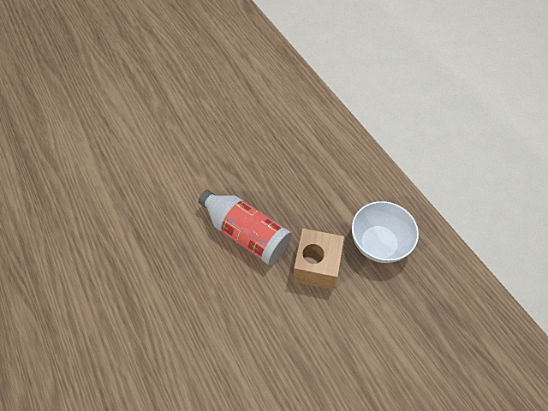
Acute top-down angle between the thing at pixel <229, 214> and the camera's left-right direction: 37 degrees
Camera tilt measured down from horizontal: 61 degrees
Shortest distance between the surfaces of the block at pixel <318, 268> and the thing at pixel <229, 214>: 17 millimeters
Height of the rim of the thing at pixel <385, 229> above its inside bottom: 48 millimeters
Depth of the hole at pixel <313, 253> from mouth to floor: 35 millimeters
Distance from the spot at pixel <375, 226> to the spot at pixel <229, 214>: 262 millimeters
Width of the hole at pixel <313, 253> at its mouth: 35 millimeters
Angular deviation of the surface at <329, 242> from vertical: 90 degrees
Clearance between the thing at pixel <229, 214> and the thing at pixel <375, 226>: 101 millimeters
